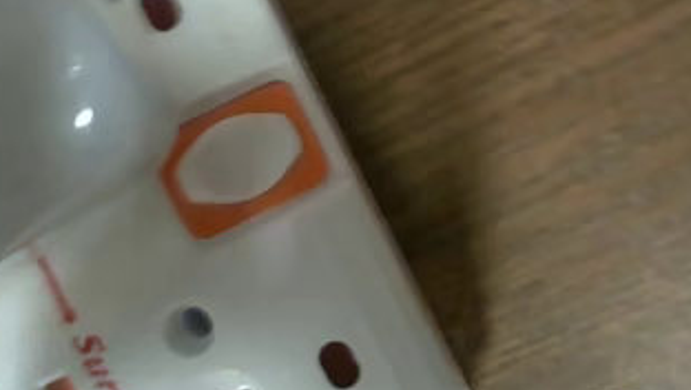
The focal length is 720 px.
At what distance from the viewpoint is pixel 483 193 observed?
121 millimetres

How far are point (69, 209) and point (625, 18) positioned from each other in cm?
8.9

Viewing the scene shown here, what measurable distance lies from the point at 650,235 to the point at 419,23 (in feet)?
0.166

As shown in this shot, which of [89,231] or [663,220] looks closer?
[89,231]

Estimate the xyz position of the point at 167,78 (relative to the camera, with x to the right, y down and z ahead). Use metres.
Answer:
(-0.024, -0.016, 0.096)

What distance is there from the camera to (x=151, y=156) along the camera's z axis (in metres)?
0.079

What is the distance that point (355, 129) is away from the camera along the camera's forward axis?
0.121 metres

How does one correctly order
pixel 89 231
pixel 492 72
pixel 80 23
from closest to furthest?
pixel 80 23 → pixel 89 231 → pixel 492 72

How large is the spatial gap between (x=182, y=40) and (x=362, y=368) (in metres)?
0.052

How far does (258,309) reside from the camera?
0.099 metres

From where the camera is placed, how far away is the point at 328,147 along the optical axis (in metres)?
0.102

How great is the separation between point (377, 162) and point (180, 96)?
0.038m

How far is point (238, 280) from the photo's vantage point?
99 millimetres

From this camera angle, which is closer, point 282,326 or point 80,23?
point 80,23

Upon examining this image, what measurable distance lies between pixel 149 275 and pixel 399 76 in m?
0.052

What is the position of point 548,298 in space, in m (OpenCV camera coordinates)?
(0.033, 0.017, 0.122)

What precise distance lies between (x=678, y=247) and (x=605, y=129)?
0.022 metres

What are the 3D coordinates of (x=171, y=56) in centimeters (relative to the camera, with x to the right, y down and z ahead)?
(-2.4, -1.9, 9.6)

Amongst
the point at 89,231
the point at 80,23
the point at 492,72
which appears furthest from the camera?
the point at 492,72

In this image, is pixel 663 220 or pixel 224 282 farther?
pixel 663 220

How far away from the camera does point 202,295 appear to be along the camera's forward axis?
9.9 centimetres

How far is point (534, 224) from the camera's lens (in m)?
0.121

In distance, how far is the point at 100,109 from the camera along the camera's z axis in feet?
0.230
